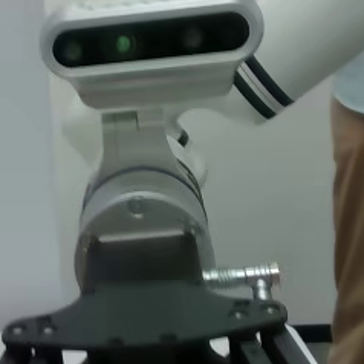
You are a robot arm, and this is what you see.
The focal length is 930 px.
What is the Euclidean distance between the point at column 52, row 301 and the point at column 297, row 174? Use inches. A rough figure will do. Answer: 41 in or so.
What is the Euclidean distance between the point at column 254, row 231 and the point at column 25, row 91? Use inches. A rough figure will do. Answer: 42 in or so.
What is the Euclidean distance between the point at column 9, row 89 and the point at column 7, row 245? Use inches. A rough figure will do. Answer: 4 in or so.
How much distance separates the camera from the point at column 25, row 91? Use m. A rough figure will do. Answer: Roughly 0.63 m.
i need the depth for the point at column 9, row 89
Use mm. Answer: About 630 mm from the camera.
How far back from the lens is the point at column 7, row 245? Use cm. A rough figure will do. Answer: About 65 cm from the camera.
